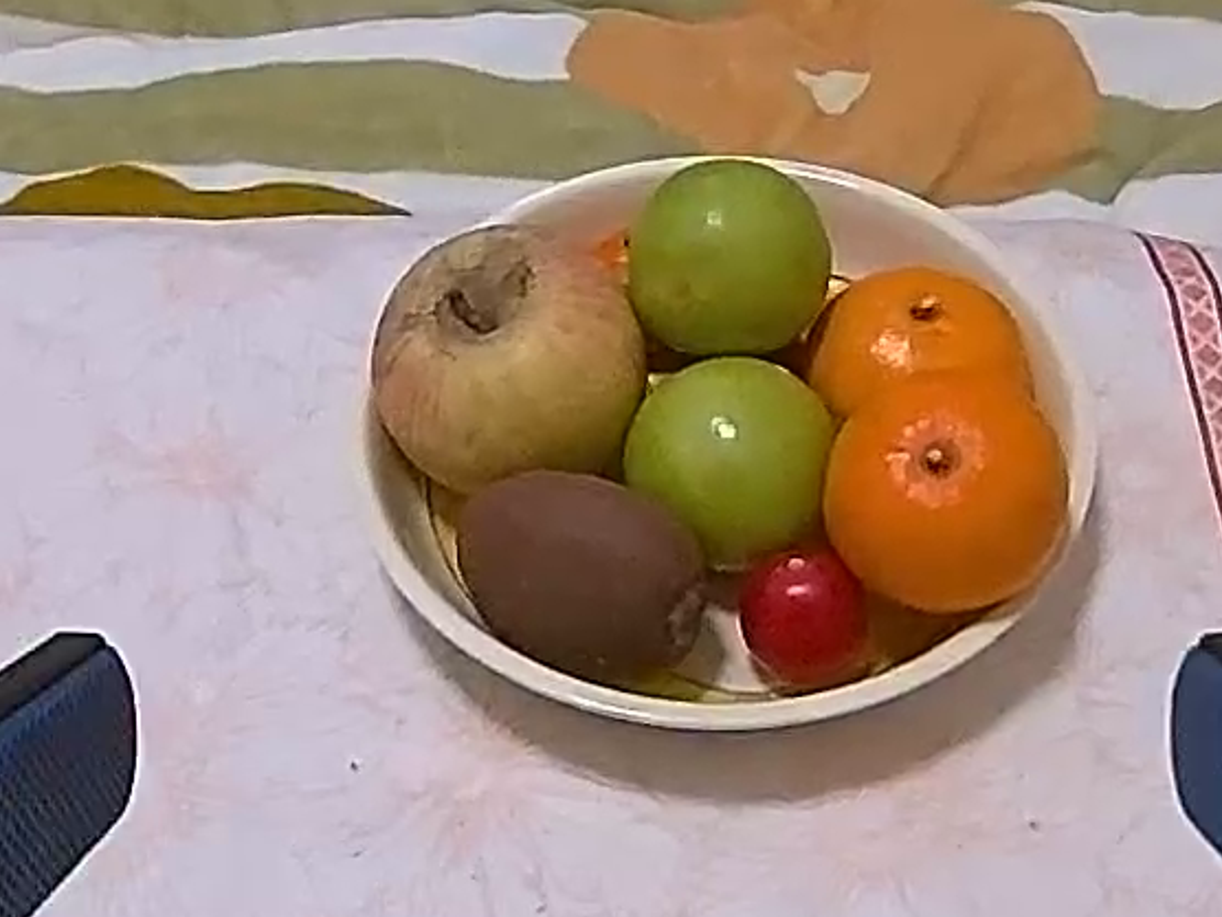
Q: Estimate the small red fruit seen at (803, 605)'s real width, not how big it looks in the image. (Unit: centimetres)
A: 3.4 centimetres, roughly.
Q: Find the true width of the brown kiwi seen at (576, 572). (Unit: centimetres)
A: Maybe 4.9 centimetres.
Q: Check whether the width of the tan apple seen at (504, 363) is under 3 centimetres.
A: No.
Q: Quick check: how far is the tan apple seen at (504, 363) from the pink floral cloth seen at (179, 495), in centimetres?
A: About 12.2 centimetres.
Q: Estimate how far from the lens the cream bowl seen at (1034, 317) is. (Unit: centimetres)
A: 46.5 centimetres from the camera.
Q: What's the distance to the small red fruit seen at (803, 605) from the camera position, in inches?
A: Somewhere near 15.7 inches.
